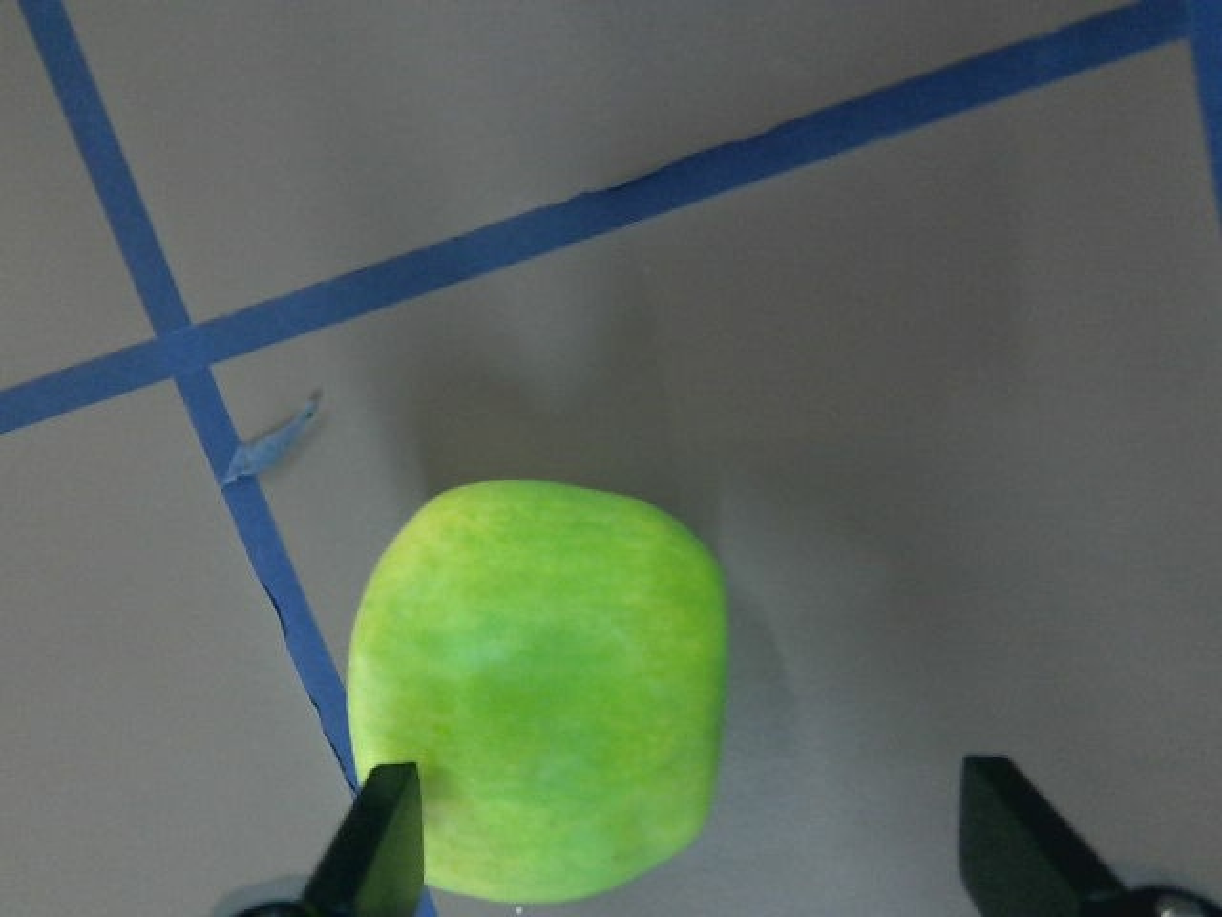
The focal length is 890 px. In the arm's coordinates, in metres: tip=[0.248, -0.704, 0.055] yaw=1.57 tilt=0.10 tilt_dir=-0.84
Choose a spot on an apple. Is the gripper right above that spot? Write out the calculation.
Apple: pixel (537, 658)
Going straight down, the gripper lands at: (684, 779)
Error right in the picture ≈ -0.024 m
Error up in the picture ≈ 0.027 m
Picture right, in the arm's axes = (cos(yaw), sin(yaw)) = (cos(1.57), sin(1.57)) = (0.001, 1.000)
Picture up, in the arm's axes = (-sin(yaw), cos(yaw)) = (-1.000, 0.001)
Move = error right · picture right + error up · picture up = -0.024 · (0.001, 1.000) + 0.027 · (-1.000, 0.001) = (-0.027, -0.024) m
Target = tip + move = (0.248, -0.704) + (-0.027, -0.024) = (0.221, -0.728) m
Distance to move = √((-0.027)² + (-0.024)²) = 0.036 m
Lined up (within 0.02 m)? 0.036 ≥ 0.02, so no
